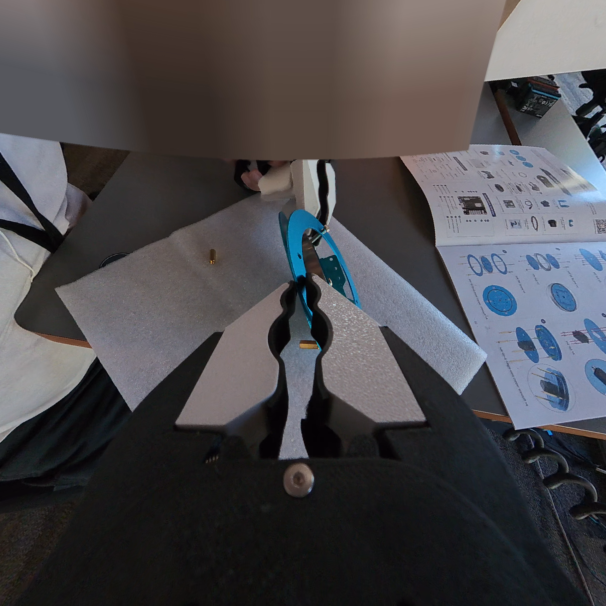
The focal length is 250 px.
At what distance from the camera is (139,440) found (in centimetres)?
6.1

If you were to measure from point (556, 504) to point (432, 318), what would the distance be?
46.30 inches

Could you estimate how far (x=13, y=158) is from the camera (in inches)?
8.55

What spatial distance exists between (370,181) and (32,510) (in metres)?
1.185

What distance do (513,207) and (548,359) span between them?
20.9 cm

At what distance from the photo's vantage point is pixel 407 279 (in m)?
0.295

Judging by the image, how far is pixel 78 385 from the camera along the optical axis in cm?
29.9

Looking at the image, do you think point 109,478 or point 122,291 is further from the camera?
point 122,291

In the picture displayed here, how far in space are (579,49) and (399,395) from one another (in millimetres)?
511

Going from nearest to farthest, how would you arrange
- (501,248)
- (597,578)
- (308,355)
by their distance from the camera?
1. (308,355)
2. (501,248)
3. (597,578)

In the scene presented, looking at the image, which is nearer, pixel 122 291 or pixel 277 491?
pixel 277 491

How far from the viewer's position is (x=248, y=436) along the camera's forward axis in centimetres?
6.9

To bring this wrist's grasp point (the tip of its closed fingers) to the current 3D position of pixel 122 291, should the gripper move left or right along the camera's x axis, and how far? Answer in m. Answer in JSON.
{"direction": "left", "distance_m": 0.169}

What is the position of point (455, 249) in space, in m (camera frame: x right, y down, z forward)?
(0.194, -0.068, 0.324)

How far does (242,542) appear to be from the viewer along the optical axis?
4.3cm

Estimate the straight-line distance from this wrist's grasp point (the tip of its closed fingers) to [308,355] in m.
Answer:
0.104

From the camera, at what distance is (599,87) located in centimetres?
137.7

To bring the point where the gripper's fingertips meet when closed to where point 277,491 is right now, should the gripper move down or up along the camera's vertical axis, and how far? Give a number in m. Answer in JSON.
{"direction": "down", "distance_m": 0.049}

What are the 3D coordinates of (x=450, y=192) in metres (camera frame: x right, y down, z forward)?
(0.202, -0.152, 0.349)

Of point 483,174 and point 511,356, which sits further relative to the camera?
point 483,174

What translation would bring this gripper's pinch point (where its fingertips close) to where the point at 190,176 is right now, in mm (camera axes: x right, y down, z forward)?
(-141, -147, 169)

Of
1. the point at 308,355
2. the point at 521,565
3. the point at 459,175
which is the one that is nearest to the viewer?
the point at 521,565

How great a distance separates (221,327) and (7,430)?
0.265 meters

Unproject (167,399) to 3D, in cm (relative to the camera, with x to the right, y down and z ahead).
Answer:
(-3.8, 2.7, 7.1)

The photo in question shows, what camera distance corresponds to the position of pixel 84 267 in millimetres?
249

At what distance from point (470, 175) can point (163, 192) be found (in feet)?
1.386

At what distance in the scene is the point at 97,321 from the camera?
0.224 meters
